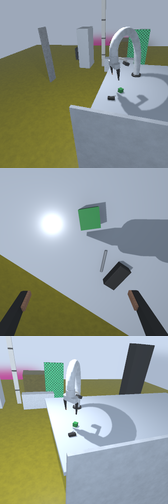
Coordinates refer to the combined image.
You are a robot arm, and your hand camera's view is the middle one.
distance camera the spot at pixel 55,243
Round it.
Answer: 24 cm
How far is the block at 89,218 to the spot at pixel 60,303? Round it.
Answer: 123 cm
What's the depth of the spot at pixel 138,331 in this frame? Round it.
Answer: 33 cm
